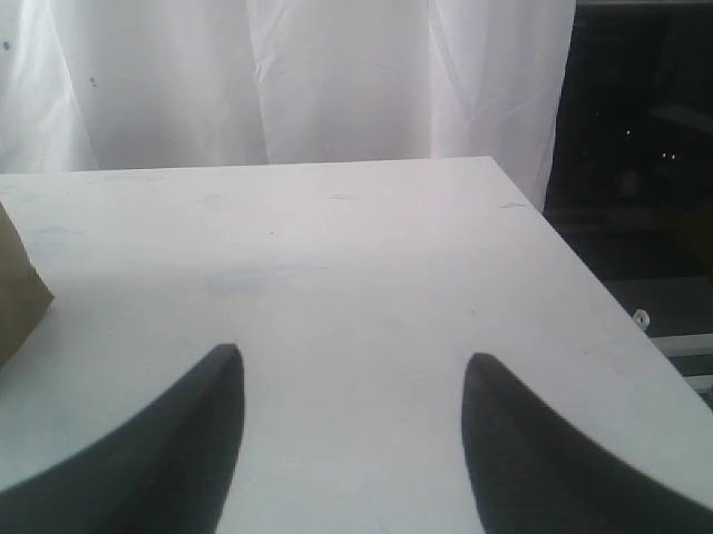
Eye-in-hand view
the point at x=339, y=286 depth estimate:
1.6 ft
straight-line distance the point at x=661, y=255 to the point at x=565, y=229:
0.9 ft
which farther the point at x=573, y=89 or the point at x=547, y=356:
the point at x=573, y=89
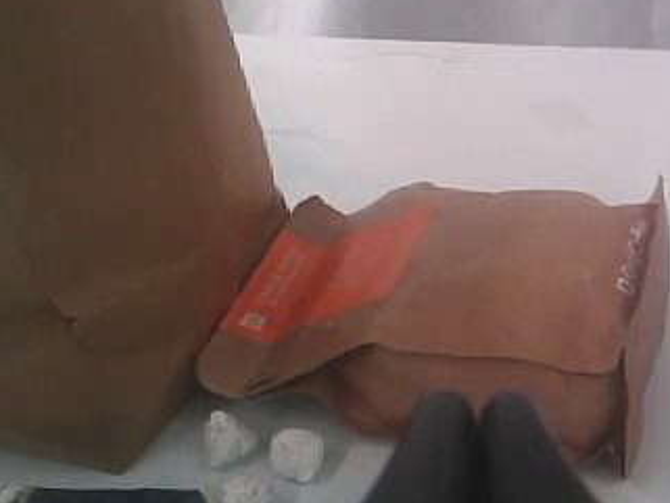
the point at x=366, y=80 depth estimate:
2.3 ft
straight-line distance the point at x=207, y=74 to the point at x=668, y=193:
0.9 ft
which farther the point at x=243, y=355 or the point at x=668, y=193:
the point at x=668, y=193
